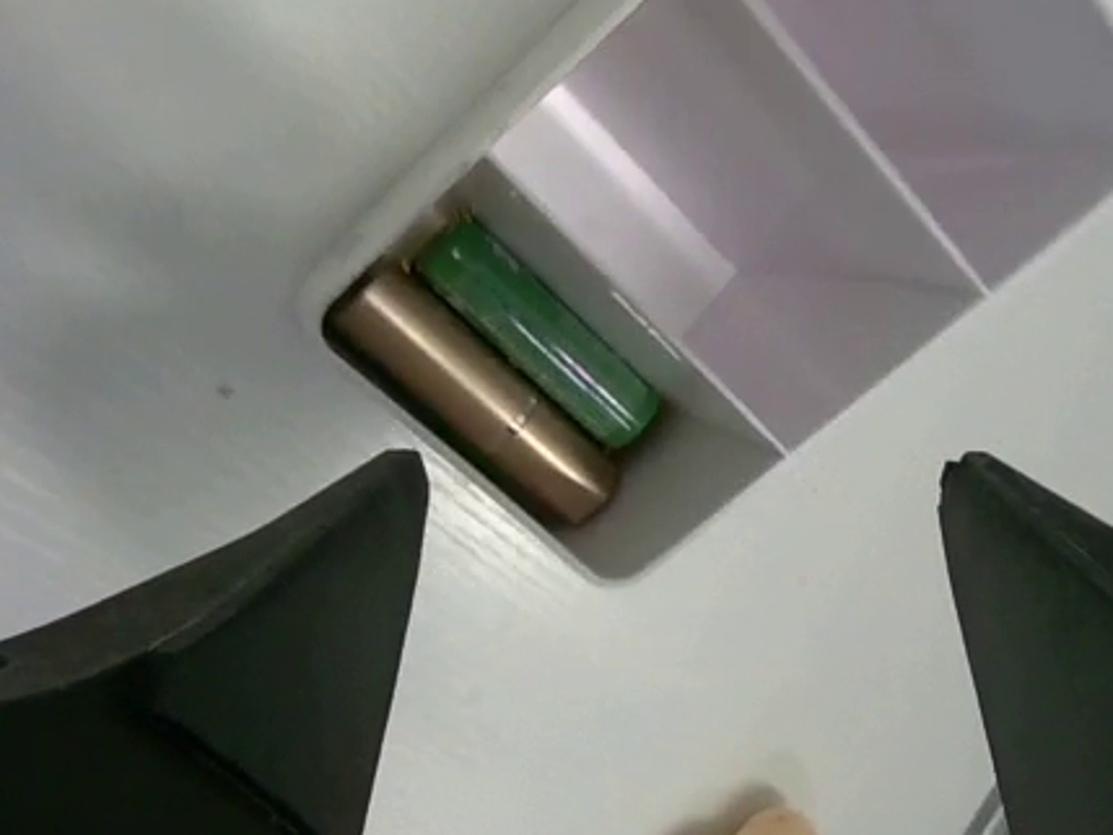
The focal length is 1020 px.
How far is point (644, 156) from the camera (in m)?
0.289
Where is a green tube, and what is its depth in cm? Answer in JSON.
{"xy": [465, 265], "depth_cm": 24.0}
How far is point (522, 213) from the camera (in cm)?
20.7
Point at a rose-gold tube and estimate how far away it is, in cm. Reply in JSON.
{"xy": [390, 322], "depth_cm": 23.6}
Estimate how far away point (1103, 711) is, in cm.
9.3
